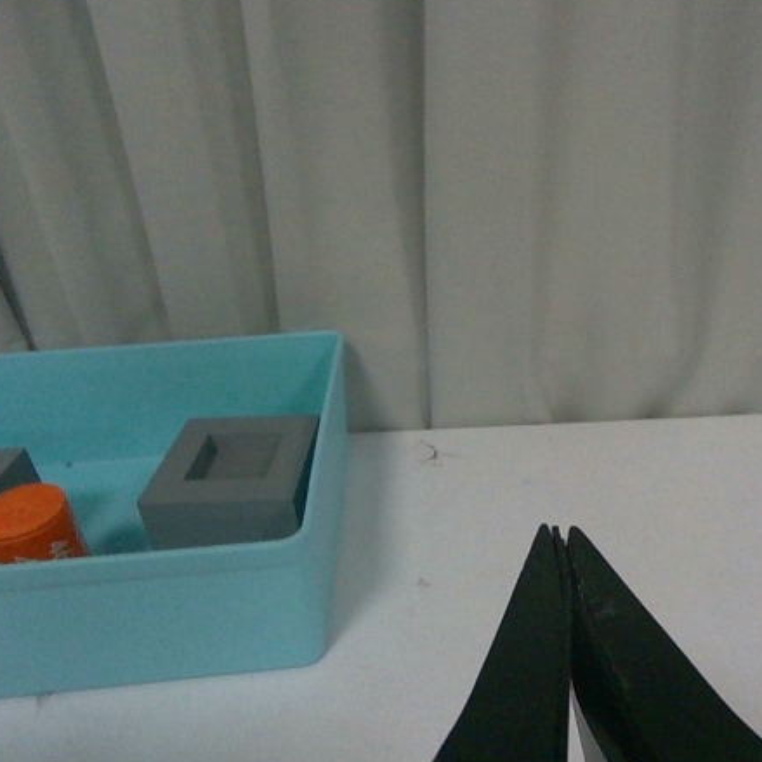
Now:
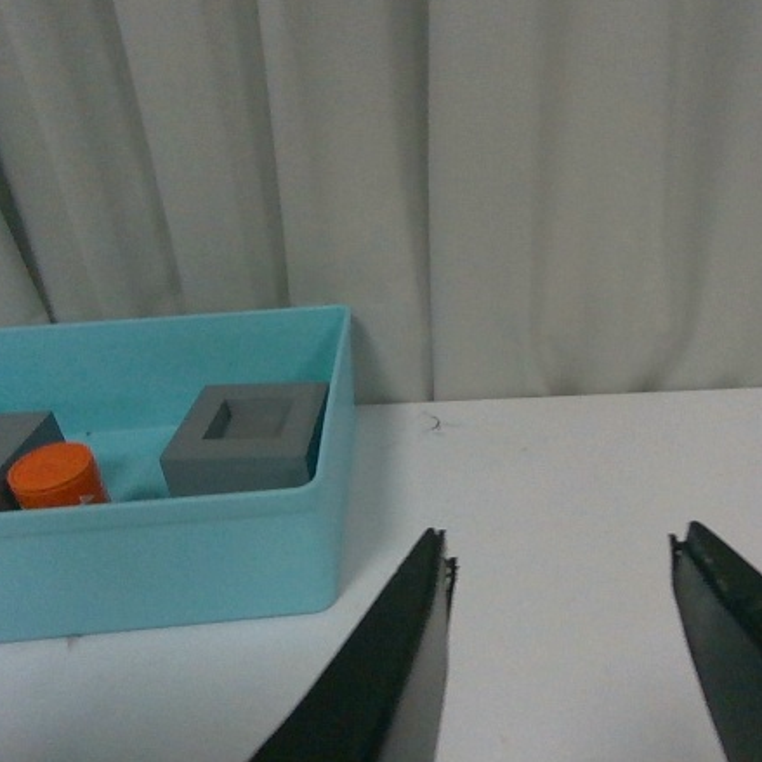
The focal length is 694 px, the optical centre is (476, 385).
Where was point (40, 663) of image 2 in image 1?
[6, 727]
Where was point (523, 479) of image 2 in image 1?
[525, 515]
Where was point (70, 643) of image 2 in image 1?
[39, 702]
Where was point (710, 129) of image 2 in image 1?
[721, 146]
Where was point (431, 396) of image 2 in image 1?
[428, 424]
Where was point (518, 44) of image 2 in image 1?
[519, 58]
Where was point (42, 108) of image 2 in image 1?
[14, 126]
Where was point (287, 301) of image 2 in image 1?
[276, 324]
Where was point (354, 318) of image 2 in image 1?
[347, 343]
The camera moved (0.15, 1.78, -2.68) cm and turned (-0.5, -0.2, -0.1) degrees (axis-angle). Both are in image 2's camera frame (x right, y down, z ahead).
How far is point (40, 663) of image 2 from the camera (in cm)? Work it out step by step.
Same point in image 1: (6, 727)
Lens distortion: small
Without the rotation = (6, 727) rotated by (0.5, 0.2, 0.1) degrees = (11, 718)
Shift in y = 718 − 663 = 55 px
Pixels from centre = 718 − 385 = 333 px
Depth = (focal length × move down − pixels from centre × move ahead) ÷ shift = (694 × 1.78 − 333 × (-2.68)) ÷ 55 = (1235.32 − (-892.44)) ÷ 55 = 2127.76 ÷ 55 = 38.7 cm
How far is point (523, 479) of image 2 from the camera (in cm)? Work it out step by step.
Same point in image 1: (525, 515)
Lens distortion: small
Without the rotation = (525, 515) rotated by (0.5, 0.2, 0.1) degrees = (527, 509)
Shift in y = 509 − 479 = 30 px
Pixels from centre = 509 − 385 = 124 px
Depth = (focal length × move down − pixels from centre × move ahead) ÷ shift = (694 × 1.78 − 124 × (-2.68)) ÷ 30 = (1235.32 − (-332.32)) ÷ 30 = 1567.64 ÷ 30 = 52.3 cm
